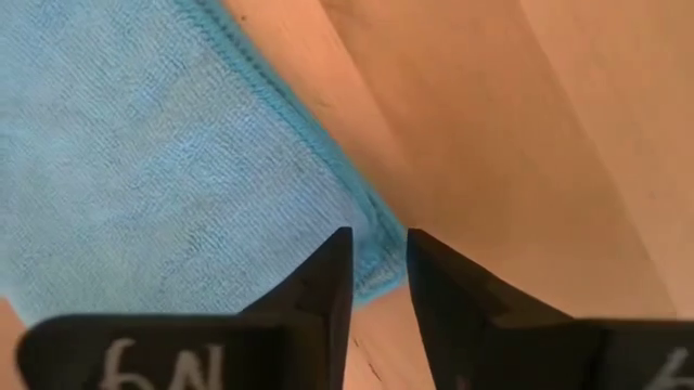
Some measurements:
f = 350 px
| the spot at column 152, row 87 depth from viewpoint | 12.4 centimeters |
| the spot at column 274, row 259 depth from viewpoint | 12.6 centimeters |
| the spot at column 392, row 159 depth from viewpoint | 11.2 centimeters |
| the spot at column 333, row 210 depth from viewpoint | 11.9 centimeters |
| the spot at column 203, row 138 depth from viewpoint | 12.4 centimeters |
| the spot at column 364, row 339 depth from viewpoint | 12.5 centimeters |
